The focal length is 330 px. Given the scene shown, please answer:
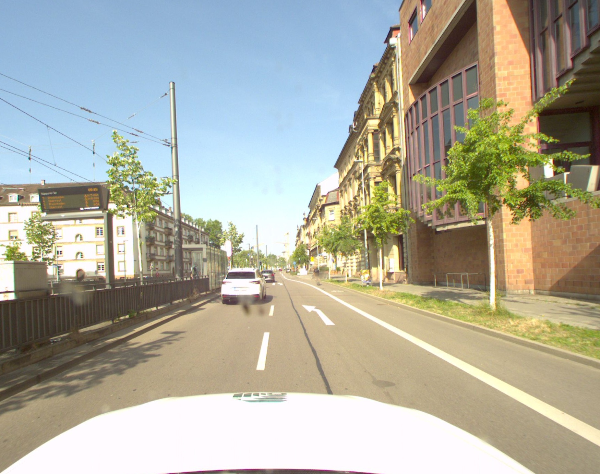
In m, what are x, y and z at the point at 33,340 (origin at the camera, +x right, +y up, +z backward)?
(-4.28, -1.63, -4.68)

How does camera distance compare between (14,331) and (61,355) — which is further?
(61,355)

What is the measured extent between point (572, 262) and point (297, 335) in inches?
409

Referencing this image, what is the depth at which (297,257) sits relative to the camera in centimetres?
7739

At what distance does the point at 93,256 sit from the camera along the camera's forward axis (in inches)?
2160

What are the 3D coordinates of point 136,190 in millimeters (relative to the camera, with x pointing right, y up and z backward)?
(-5863, 1651, -11340)

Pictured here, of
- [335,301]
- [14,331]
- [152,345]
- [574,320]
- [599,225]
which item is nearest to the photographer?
[14,331]

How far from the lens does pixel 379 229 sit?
19.5m

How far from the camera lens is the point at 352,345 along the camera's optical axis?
6.54m

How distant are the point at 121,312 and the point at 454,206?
1056 centimetres

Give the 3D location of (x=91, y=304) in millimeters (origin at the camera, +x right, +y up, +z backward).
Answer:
(-4420, -1383, -6372)

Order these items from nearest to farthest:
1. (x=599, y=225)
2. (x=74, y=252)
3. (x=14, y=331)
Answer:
(x=14, y=331) → (x=599, y=225) → (x=74, y=252)

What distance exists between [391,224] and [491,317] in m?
10.8

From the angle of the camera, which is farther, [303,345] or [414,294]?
[414,294]

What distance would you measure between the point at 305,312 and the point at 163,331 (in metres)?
5.18

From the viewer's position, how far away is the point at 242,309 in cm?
1238

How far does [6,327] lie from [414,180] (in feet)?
34.2

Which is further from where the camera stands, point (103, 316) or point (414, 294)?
point (414, 294)

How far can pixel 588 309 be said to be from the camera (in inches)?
390

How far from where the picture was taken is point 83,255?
54.9 m

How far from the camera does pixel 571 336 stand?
7008mm

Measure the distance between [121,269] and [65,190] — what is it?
184 ft

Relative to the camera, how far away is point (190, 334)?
7.39 m
